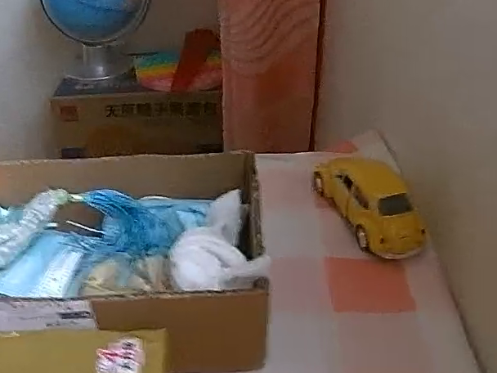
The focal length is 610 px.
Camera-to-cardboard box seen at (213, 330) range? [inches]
12.5
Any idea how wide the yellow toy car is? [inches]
1.9
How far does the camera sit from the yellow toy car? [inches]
16.8
